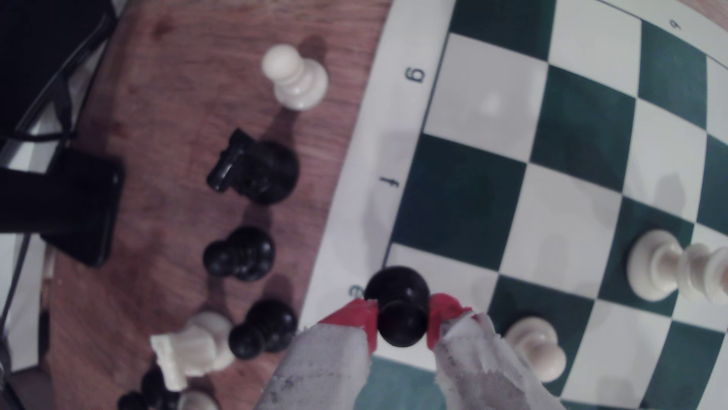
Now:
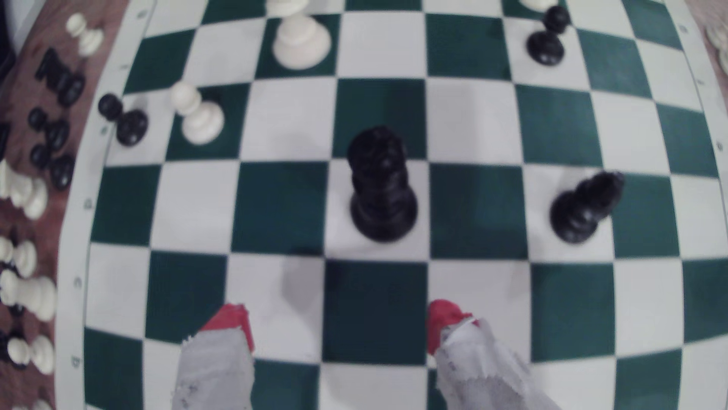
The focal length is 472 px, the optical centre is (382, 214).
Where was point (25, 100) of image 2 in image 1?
[150, 131]
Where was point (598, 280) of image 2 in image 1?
out of view
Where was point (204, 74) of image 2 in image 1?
[538, 261]
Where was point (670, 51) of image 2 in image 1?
out of view
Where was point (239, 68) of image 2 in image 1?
[584, 270]
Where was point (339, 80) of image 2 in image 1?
[674, 320]
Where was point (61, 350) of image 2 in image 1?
out of view
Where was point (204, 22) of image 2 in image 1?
[537, 154]
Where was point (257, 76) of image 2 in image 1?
[603, 291]
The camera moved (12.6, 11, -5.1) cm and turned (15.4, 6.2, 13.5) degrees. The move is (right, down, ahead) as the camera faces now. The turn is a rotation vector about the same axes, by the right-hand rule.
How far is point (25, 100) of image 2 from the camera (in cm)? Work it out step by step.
Match in image 1: (150, 131)
Lens distortion: too large to triangulate
Depth by eye ≈ 20.4 cm
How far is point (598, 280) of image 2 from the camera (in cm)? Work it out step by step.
Match in image 1: out of view, so can't triangulate
Depth by eye ≈ 16.4 cm
